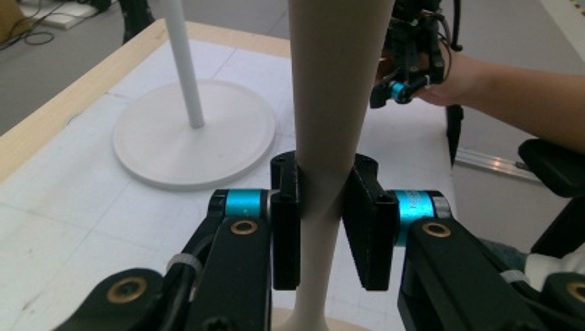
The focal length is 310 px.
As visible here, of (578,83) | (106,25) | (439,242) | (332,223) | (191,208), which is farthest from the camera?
(106,25)

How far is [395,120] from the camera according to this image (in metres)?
0.469

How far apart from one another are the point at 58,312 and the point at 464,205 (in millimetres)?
1240

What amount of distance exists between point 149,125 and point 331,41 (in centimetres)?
38.8

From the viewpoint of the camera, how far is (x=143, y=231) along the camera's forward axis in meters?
0.315

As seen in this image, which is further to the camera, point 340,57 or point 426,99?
point 426,99

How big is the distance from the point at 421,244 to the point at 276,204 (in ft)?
0.108

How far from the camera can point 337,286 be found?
294mm

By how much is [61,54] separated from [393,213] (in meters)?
2.003

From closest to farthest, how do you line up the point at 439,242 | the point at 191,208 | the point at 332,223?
1. the point at 439,242
2. the point at 332,223
3. the point at 191,208

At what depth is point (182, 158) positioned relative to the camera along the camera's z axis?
14.53 inches

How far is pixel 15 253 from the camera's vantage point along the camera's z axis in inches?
11.44

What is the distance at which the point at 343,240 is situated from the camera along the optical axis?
32.9 centimetres

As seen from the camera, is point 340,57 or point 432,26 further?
point 432,26

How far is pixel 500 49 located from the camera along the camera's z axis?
202.8 cm

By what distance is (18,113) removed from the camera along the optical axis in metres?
1.264

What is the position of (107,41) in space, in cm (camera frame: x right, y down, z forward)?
(-101.5, -68.2, 168.4)

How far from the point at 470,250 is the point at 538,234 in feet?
4.461

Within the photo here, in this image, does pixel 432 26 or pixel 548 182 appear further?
pixel 548 182

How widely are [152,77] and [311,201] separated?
48.1cm

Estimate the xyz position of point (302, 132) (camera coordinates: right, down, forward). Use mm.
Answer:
(3, -9, 82)

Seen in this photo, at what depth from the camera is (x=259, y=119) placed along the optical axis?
42.5 centimetres

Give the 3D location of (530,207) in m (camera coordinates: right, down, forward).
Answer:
(0.904, 0.159, 1.188)
